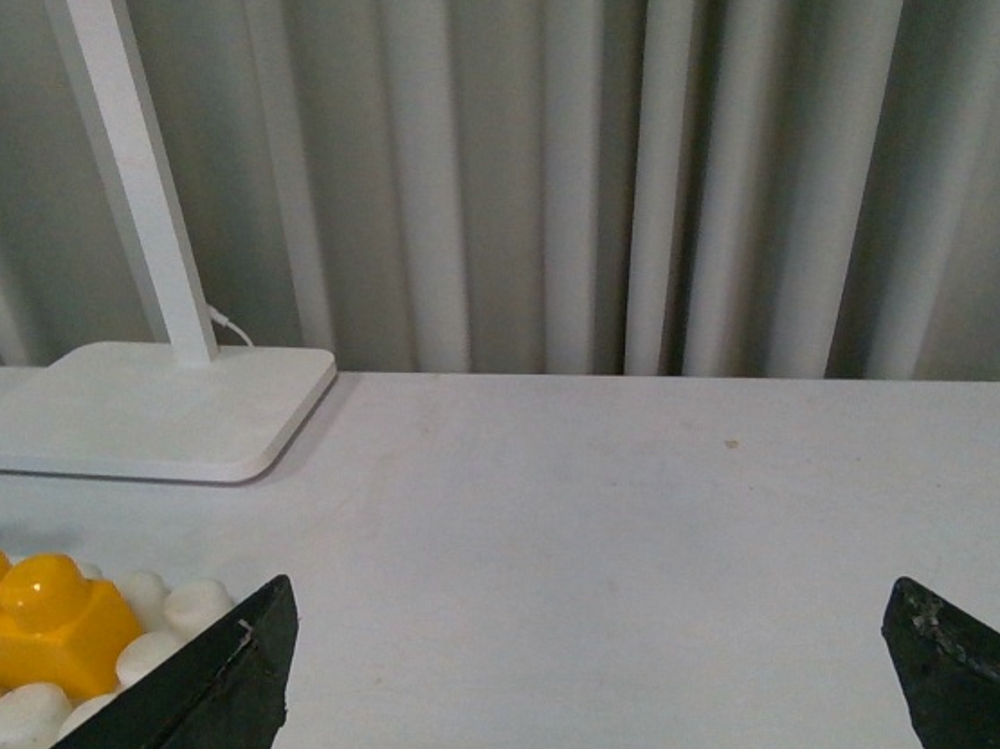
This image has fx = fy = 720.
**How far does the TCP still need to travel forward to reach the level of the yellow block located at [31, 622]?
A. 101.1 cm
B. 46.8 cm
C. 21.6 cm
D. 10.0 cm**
D

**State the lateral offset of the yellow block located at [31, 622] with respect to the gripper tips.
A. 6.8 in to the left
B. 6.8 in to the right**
A

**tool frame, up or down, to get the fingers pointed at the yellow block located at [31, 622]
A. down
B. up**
A

